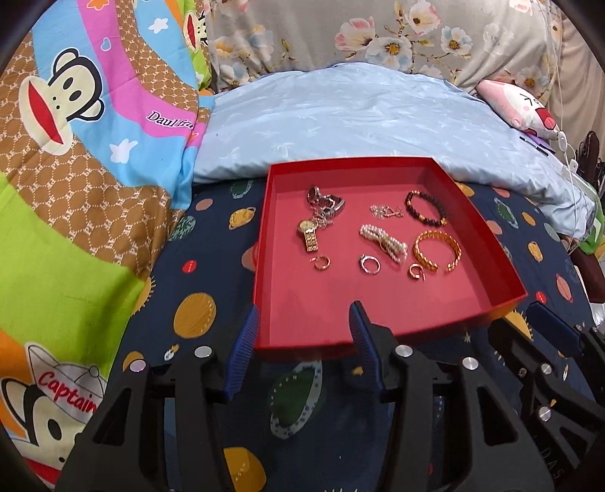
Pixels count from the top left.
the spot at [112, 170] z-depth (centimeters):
27
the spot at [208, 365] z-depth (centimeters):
7
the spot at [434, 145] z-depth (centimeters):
35
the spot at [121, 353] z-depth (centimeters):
18
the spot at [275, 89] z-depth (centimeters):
68
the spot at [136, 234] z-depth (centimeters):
25
